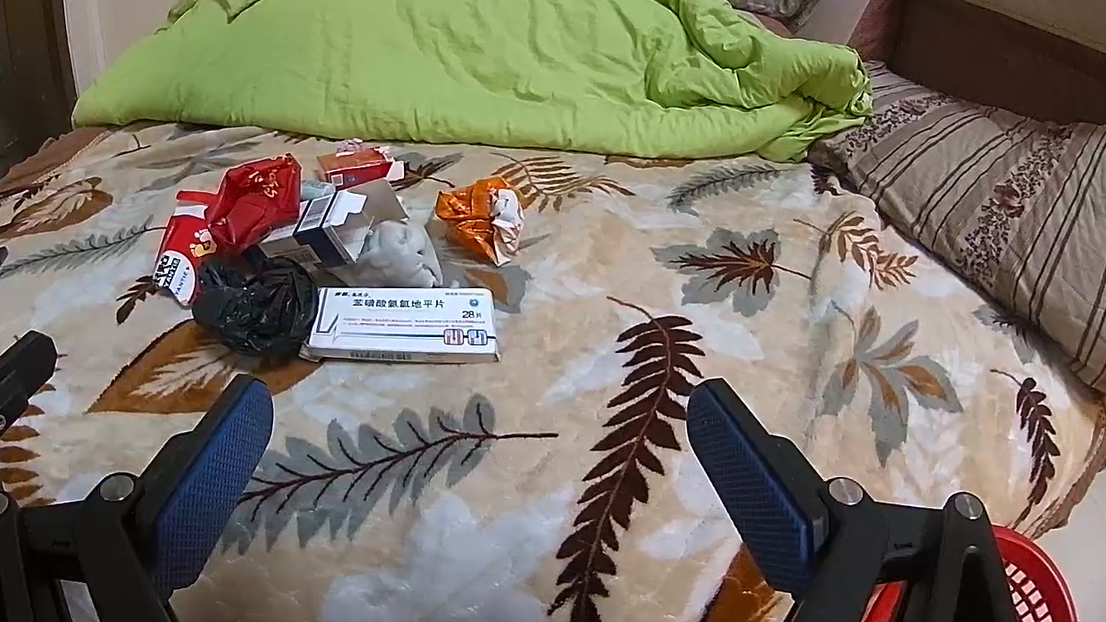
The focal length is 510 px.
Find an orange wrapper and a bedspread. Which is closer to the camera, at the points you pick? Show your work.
Orange wrapper: pixel (477, 213), depth ~ 41.2 cm
Bedspread: pixel (435, 534), depth ~ 20.6 cm
Depths: 20.6 < 41.2
Closer: bedspread
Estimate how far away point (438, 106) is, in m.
0.646
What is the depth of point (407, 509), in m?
0.215
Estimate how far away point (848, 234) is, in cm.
42.9
